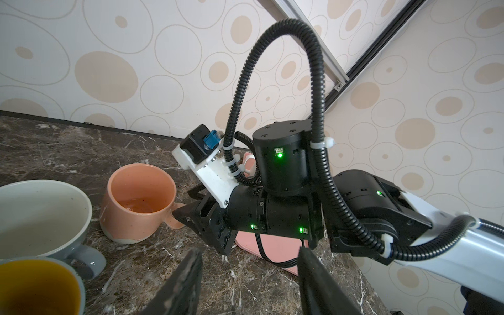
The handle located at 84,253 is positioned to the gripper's left.
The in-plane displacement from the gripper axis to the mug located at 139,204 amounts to 0.204 m to the left and 0.133 m down.
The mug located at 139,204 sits 0.315 m from the gripper's fingertips.
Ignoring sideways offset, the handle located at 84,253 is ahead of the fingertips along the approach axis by 0.061 m.
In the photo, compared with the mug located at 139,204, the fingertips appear lower.
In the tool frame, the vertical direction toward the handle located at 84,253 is down.
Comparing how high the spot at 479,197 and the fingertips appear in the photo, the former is higher.
